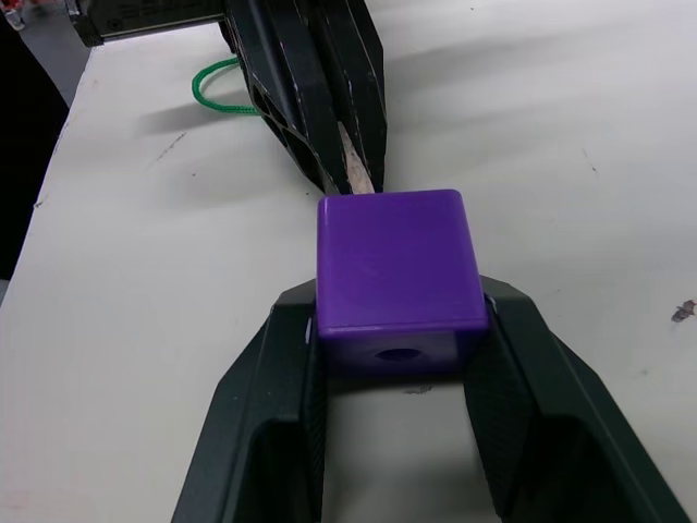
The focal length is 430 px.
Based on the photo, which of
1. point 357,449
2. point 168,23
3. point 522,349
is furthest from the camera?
point 168,23

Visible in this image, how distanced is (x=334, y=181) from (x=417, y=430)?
58mm

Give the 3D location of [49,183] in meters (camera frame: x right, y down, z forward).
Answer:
(-0.102, -0.026, 0.143)

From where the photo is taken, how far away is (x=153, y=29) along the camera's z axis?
13.1 centimetres

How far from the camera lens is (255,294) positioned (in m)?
0.11

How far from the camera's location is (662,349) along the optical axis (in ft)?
0.31

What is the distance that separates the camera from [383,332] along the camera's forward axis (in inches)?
2.74

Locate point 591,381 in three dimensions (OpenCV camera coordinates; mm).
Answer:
(36, 18, 62)

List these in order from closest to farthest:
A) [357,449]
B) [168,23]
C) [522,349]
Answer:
[522,349]
[357,449]
[168,23]

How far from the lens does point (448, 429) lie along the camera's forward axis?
8.5 centimetres

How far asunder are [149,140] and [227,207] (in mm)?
52

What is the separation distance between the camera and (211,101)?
0.16 metres

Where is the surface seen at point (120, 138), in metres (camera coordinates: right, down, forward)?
(-0.084, -0.044, 0.155)

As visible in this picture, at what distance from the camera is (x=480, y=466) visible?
3.16 inches

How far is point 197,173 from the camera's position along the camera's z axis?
0.14 m

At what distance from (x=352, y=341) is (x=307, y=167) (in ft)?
0.19

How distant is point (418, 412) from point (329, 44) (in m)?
0.09

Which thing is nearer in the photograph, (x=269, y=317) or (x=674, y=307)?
(x=269, y=317)

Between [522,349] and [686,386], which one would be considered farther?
[686,386]

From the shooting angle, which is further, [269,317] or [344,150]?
[344,150]

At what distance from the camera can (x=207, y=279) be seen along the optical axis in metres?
0.11

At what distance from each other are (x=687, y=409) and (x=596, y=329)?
22 mm

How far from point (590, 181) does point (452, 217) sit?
0.07m
